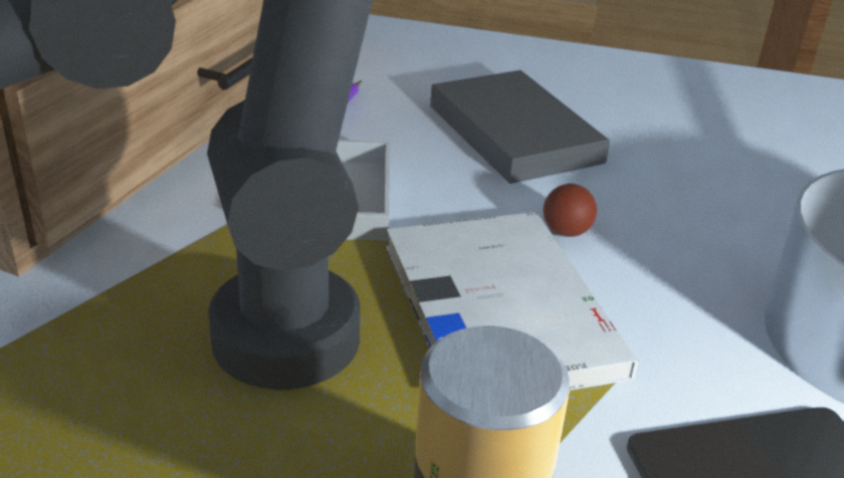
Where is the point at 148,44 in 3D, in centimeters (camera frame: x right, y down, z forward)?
(-15.1, -10.8, 53.0)

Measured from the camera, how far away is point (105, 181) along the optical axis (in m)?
0.734

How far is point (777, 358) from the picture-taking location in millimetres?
660

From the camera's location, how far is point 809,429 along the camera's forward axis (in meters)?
0.593

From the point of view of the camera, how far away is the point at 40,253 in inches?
27.84

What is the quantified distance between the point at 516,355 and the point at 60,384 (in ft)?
0.993

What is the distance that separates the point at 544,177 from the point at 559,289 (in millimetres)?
186

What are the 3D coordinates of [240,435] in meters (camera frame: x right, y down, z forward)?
(-0.109, 0.118, 0.576)

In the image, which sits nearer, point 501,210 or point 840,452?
point 840,452

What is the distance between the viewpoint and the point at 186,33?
776 mm

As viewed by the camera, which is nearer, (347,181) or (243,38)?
(347,181)

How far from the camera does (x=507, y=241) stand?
2.396 feet

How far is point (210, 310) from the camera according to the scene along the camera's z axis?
62.1cm

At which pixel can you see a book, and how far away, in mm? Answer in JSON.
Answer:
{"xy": [509, 291], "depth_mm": 679}

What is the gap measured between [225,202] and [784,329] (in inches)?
15.14

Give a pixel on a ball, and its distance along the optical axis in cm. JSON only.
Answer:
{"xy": [569, 210], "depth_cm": 74.3}

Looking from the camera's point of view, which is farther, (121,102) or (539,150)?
(539,150)

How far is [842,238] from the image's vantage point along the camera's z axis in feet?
2.377

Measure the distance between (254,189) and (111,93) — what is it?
24.7 cm
